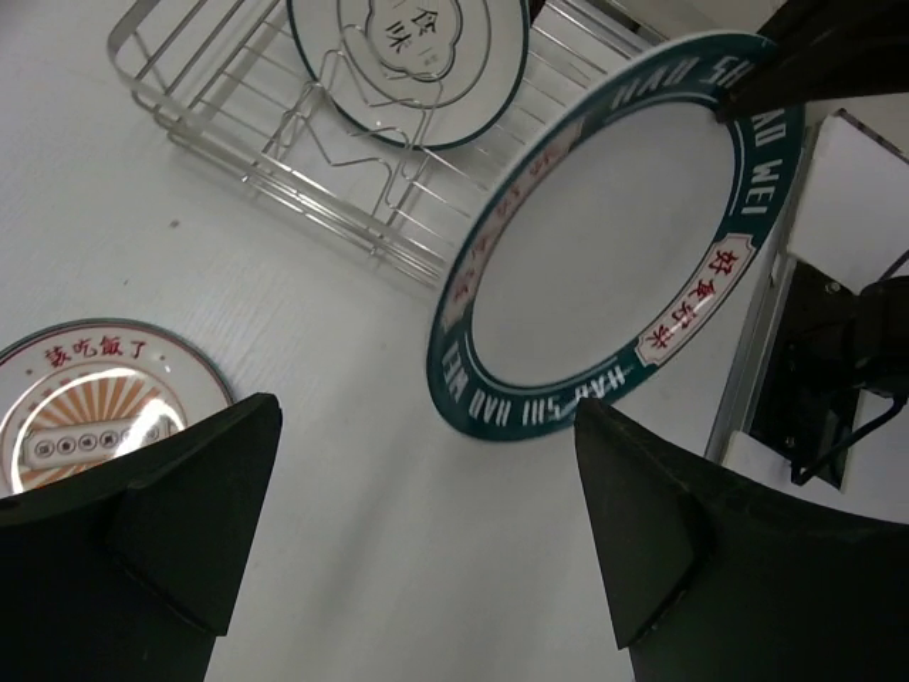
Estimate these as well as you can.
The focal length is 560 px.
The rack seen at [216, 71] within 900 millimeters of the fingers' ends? yep
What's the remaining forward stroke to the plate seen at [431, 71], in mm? approximately 341 millimeters
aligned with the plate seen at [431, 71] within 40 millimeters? nope
